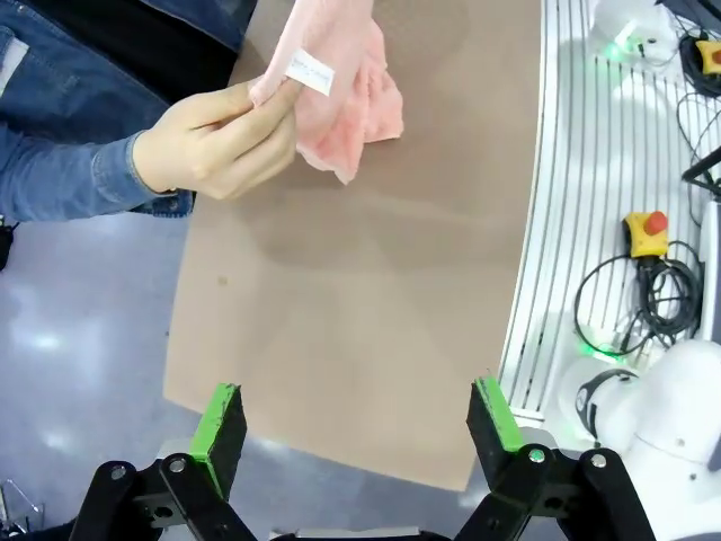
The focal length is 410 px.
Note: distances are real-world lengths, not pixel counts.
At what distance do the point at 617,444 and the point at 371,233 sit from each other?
1.622 ft

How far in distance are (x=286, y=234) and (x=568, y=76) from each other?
2.233 ft

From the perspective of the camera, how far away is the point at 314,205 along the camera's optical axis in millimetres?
686

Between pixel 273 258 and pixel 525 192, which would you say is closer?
pixel 525 192

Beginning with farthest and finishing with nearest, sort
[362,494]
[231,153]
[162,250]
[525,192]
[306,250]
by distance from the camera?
1. [162,250]
2. [362,494]
3. [306,250]
4. [525,192]
5. [231,153]

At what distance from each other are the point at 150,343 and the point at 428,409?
1.618 metres

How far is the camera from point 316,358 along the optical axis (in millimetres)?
671

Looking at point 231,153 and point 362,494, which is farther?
point 362,494

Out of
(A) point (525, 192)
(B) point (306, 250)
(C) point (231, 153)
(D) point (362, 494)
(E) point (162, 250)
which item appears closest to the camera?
(C) point (231, 153)

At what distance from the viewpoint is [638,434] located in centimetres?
38.1

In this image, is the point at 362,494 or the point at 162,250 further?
the point at 162,250

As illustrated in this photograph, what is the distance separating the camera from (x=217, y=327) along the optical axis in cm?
71.7

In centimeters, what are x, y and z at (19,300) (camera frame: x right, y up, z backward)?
(-232.9, -15.7, -210.3)

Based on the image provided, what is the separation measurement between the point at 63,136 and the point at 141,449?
1.841 metres

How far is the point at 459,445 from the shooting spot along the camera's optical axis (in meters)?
0.609

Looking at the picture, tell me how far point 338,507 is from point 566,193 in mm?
1505

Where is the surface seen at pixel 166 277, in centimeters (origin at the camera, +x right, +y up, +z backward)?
(-90.8, -0.2, -177.6)

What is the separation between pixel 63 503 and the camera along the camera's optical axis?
1.943 m

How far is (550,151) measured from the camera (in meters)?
0.733

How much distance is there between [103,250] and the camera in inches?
74.31

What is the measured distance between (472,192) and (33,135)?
693 mm

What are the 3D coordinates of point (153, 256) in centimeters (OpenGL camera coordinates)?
(-99.1, 10.2, -179.9)

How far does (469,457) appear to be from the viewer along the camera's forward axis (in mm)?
603
